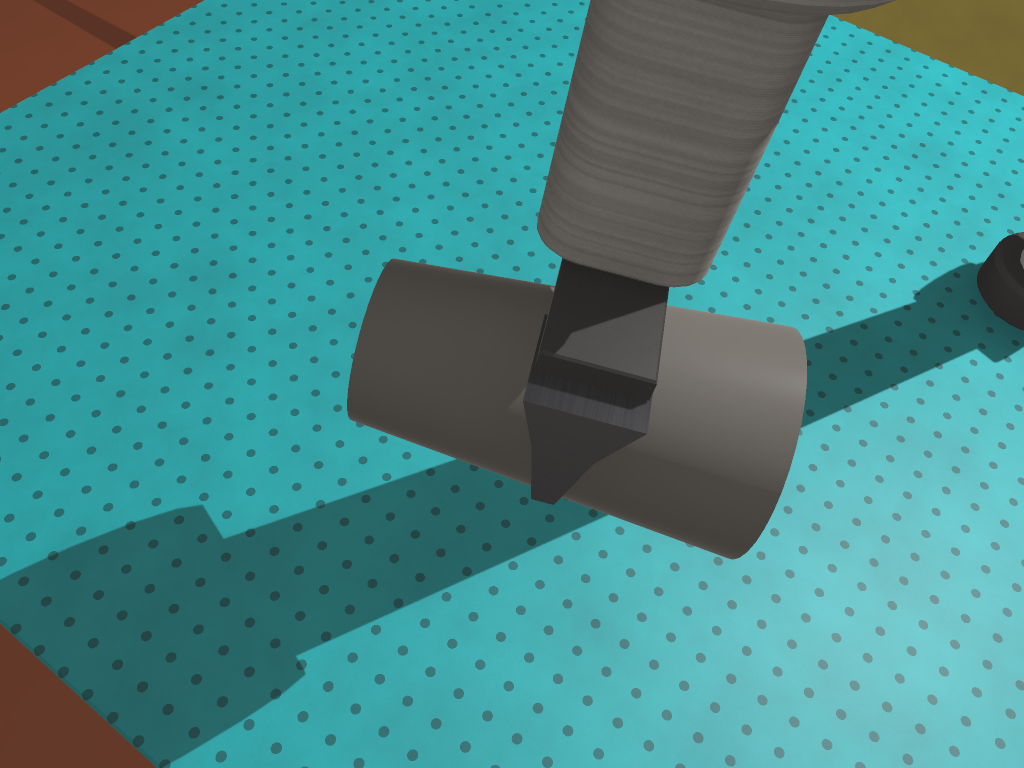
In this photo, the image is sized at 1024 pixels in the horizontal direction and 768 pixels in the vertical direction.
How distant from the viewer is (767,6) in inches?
4.78

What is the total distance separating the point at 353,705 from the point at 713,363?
0.355 meters

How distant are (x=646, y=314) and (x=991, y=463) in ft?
1.778

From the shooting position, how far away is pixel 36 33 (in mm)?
2103

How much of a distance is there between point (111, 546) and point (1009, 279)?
2.191 feet

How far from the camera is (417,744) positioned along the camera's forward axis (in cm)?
47.5

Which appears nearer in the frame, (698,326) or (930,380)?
(698,326)

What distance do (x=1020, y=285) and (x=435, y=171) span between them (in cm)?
47.3

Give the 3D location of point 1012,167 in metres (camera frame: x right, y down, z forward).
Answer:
(0.462, -0.200, 0.798)

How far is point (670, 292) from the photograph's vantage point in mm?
680

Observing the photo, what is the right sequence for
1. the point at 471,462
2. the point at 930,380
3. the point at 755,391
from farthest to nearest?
1. the point at 930,380
2. the point at 471,462
3. the point at 755,391

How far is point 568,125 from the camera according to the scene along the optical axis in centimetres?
15.3

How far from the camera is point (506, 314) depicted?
220mm

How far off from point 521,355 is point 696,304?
1.586 feet

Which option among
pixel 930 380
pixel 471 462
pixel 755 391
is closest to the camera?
pixel 755 391

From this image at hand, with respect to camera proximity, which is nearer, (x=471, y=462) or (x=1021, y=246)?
(x=471, y=462)

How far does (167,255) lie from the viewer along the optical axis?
2.183 ft

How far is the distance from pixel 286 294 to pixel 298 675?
287mm

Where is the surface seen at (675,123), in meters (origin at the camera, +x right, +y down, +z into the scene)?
(0.027, -0.043, 0.144)

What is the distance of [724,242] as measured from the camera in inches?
28.18

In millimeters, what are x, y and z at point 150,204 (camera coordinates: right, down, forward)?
(-291, -144, 695)

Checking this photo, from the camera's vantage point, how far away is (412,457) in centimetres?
57.8
